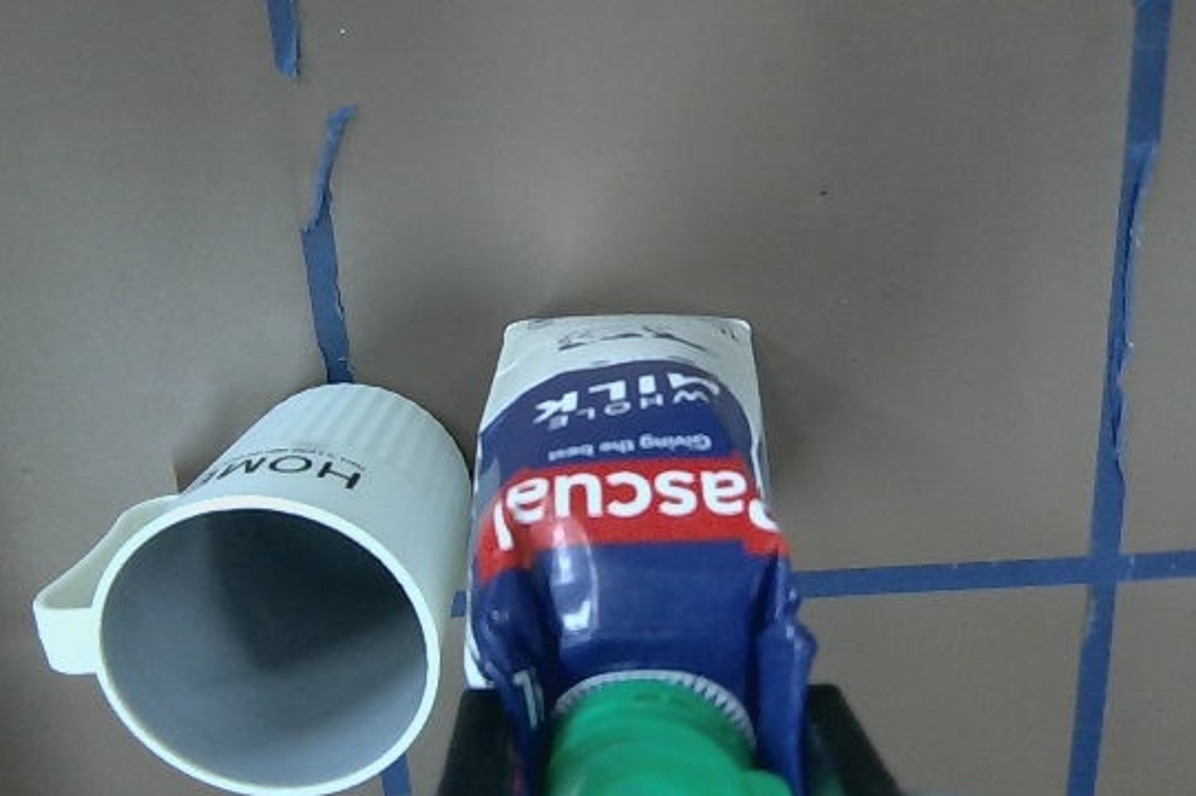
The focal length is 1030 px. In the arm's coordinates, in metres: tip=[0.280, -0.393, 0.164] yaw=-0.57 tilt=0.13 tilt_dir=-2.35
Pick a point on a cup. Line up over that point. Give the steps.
Cup: pixel (255, 615)
Going straight down, the gripper lands at: (625, 427)
Gap right in the picture: about -0.112 m
Gap up in the picture: about -0.047 m
Picture right, in the arm's axes = (cos(yaw), sin(yaw)) = (cos(-0.57), sin(-0.57)) = (0.842, -0.540)
Picture up, in the arm's axes = (-sin(yaw), cos(yaw)) = (0.540, 0.842)
Move = gap right * picture right + gap up * picture up = -0.112 * (0.842, -0.540) + (-0.047) * (0.540, 0.842) = (-0.120, 0.021) m
New position = tip + move = (0.280, -0.393) + (-0.120, 0.021) = (0.160, -0.372) m
Distance to move = sqrt((-0.120)^2 + 0.021^2) = 0.122 m
Lined up already (within 0.02 m)? 0.122 >= 0.02, so no
